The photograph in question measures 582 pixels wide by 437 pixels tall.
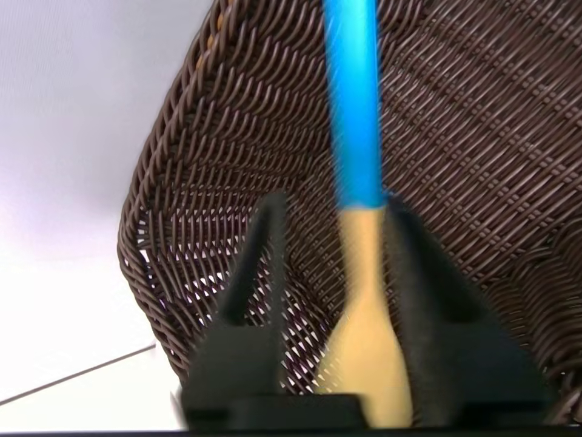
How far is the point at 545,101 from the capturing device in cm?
17.2

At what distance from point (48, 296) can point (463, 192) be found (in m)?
0.279

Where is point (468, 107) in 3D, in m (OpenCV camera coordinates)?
(0.090, -0.056, 0.194)

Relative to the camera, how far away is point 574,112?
165 millimetres

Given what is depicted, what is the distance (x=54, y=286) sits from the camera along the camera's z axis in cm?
27.2

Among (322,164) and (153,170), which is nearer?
(153,170)

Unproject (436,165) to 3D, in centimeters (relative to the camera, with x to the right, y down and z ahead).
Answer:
(7.8, -2.8, 20.7)

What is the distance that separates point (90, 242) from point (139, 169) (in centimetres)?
7.6

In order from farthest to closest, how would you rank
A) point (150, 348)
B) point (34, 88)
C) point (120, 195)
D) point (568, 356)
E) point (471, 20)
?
1. point (150, 348)
2. point (120, 195)
3. point (471, 20)
4. point (34, 88)
5. point (568, 356)

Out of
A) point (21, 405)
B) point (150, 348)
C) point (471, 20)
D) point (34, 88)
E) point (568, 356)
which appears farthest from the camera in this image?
point (150, 348)

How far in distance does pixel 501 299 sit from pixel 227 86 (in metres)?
0.161

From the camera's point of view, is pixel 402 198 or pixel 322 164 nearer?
pixel 402 198

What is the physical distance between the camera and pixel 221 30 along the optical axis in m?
0.164

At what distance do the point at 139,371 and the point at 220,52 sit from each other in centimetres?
37.7

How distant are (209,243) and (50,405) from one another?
257 millimetres

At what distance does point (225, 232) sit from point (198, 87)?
113 mm

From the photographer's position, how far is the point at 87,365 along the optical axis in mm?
400

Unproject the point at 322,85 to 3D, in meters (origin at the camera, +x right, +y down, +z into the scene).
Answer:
(0.017, -0.072, 0.212)

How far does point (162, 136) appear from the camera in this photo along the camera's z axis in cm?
19.6

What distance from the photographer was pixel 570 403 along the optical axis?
3.85 inches

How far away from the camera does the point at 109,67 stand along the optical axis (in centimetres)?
17.1

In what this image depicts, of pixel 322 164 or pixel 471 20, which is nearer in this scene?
pixel 471 20

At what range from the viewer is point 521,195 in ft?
0.597
